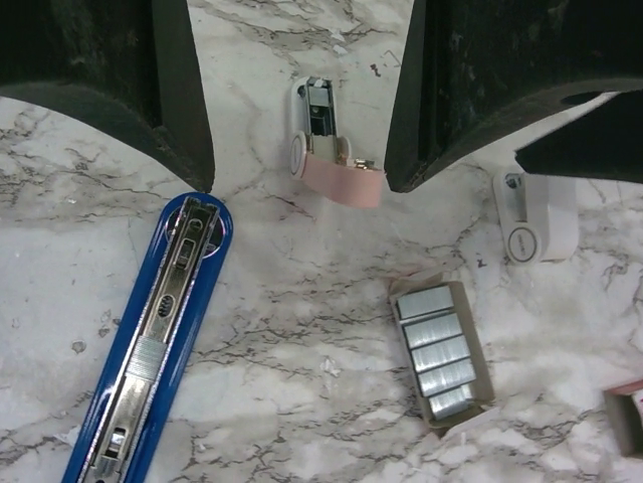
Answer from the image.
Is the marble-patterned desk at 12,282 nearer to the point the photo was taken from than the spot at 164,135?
no
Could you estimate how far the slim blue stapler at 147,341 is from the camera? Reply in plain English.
Approximately 17.2 centimeters.
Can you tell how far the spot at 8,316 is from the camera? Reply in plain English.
I'd estimate 18.1 centimeters.
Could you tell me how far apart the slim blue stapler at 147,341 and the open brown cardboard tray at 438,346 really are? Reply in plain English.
About 15.2 centimeters.
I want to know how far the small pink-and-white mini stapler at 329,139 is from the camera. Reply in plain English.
Its depth is about 23.1 centimeters.
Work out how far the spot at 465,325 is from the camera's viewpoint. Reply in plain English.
The spot at 465,325 sits about 25.0 centimeters away.
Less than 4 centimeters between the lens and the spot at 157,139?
no
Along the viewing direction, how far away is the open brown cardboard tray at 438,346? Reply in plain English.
The open brown cardboard tray at 438,346 sits about 24.2 centimeters away.
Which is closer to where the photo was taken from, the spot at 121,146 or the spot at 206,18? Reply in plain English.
Should be the spot at 121,146.
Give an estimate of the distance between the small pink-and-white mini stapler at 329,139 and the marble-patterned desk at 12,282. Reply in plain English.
roughly 16.6 centimeters
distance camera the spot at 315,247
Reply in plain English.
23.8 centimeters, roughly.
